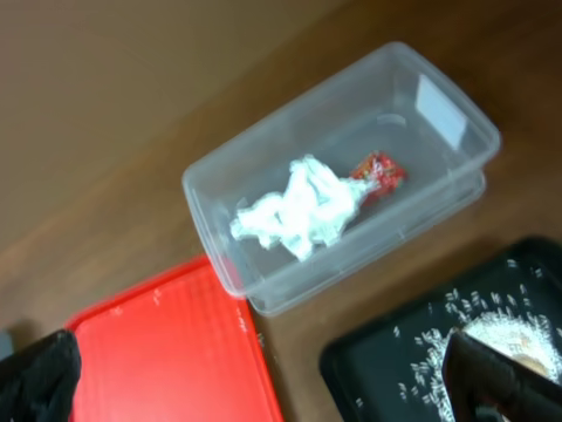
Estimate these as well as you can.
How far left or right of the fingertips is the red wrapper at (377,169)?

right 0.146 m

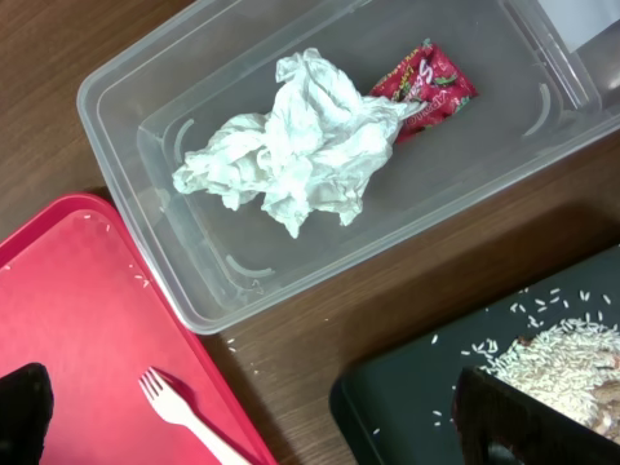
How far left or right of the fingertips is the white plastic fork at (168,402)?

left 0.072 m

